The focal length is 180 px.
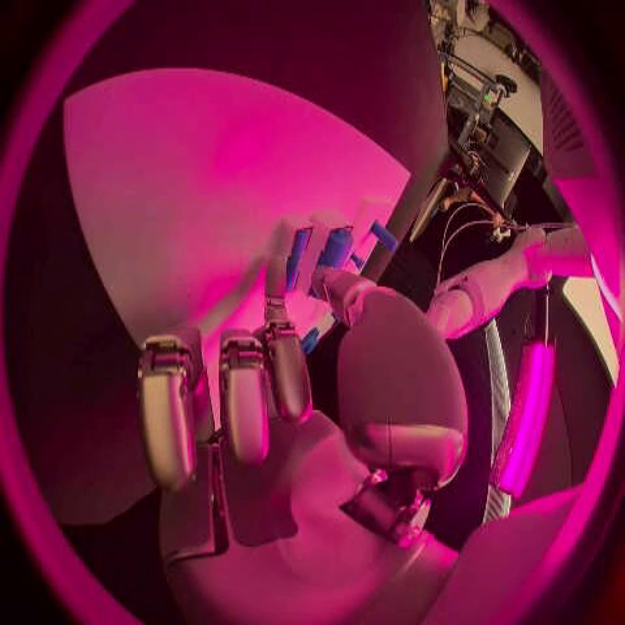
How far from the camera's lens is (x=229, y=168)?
69 millimetres

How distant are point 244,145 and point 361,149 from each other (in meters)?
0.108

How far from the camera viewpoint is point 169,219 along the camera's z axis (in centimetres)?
6.1

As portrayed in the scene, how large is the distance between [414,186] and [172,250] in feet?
1.456

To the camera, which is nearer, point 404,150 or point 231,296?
point 231,296

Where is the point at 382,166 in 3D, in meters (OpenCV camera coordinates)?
(0.084, -0.133, 0.165)

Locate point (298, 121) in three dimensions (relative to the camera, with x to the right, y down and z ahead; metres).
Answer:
(-0.005, -0.084, 0.076)

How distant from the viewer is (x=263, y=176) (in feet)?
0.280

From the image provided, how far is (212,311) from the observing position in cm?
11.7

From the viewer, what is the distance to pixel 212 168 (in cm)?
6.3

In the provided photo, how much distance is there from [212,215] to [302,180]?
62 millimetres

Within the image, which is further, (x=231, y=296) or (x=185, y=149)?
(x=231, y=296)

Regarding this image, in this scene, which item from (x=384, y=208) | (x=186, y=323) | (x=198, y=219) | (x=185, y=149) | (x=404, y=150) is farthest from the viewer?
(x=384, y=208)

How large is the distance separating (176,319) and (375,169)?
0.702 feet

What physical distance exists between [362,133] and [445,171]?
0.633 metres

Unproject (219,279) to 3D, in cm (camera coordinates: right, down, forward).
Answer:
(-5.8, -1.6, 10.5)

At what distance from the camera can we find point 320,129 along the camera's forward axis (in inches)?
3.49

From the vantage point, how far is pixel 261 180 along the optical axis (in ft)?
0.281

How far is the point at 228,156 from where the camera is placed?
2.56 inches

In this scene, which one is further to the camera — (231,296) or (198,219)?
(231,296)

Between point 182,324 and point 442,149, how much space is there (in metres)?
0.606

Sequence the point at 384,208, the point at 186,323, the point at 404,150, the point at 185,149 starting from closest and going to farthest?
the point at 185,149
the point at 186,323
the point at 404,150
the point at 384,208

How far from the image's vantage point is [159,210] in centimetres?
5.5
